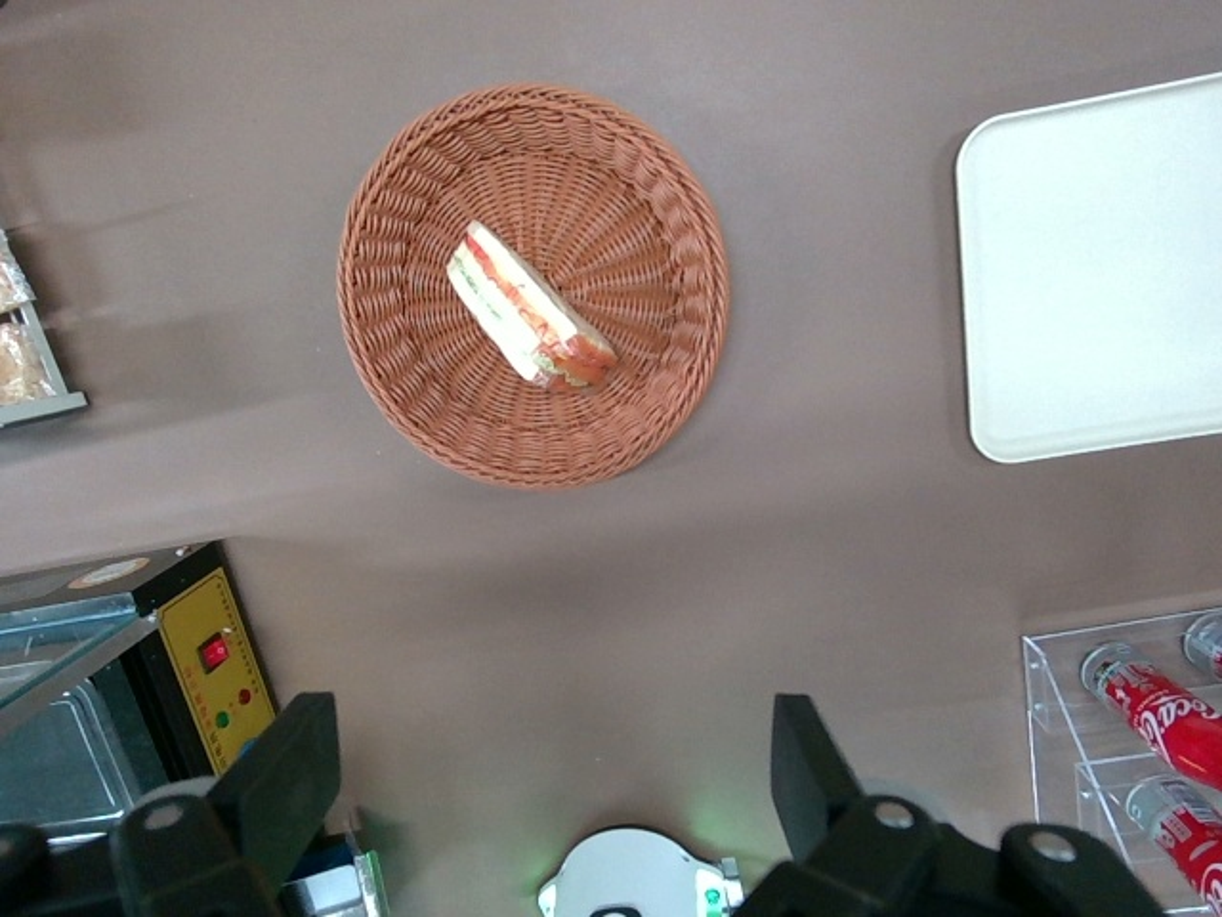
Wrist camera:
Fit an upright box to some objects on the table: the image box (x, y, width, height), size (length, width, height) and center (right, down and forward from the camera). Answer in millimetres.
brown wicker basket: [338, 86, 389, 403]; [284, 281, 54]; [-58, -126, 575] mm

